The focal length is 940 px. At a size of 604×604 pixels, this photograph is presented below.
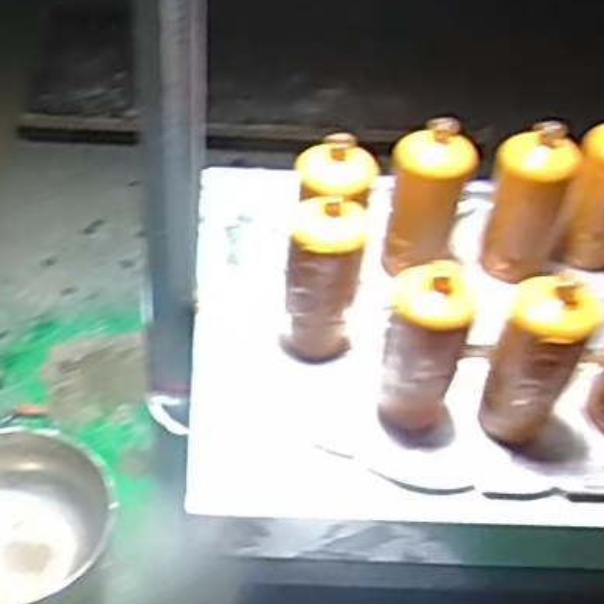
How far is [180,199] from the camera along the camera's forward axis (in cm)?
93.8

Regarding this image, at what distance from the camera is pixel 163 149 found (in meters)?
0.895

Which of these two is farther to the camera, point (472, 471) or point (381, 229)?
point (381, 229)

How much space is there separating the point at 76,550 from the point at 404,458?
735mm

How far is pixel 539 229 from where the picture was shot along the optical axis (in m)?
1.145

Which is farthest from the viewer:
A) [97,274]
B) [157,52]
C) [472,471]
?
[97,274]

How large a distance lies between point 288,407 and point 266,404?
0.027m

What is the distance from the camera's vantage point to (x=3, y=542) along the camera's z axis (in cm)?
143.1

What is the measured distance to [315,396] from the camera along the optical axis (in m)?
1.009

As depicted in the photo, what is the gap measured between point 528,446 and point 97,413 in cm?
104.5

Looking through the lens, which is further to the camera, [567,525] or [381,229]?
[381,229]

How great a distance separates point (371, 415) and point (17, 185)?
152.4cm

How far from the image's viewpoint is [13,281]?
2.042 meters

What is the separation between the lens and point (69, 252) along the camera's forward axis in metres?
2.121

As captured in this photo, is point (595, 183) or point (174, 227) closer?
point (174, 227)

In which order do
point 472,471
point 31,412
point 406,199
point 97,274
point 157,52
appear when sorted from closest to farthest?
point 157,52, point 472,471, point 406,199, point 31,412, point 97,274

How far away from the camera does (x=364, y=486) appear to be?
0.921m

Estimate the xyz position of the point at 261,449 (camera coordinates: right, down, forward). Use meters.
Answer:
(-0.042, 0.154, 0.966)

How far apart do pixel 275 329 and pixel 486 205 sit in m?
0.304

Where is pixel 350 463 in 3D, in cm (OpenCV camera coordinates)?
(4.7, 16.1, 92.8)

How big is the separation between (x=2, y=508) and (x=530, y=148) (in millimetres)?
948

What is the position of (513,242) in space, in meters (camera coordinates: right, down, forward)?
(0.251, -0.069, 1.154)

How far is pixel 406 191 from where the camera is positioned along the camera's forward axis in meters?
1.068
